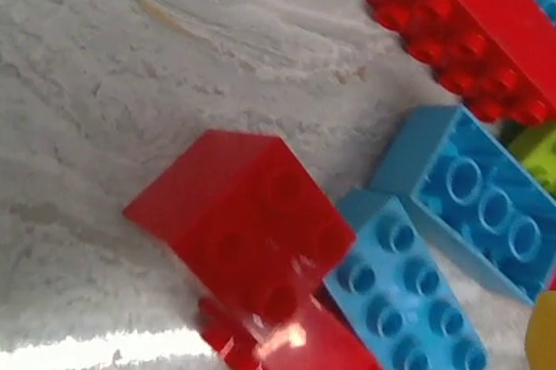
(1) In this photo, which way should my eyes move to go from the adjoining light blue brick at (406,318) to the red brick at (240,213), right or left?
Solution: Left.
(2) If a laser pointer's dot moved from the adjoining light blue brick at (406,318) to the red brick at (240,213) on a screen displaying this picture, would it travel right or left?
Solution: Left.
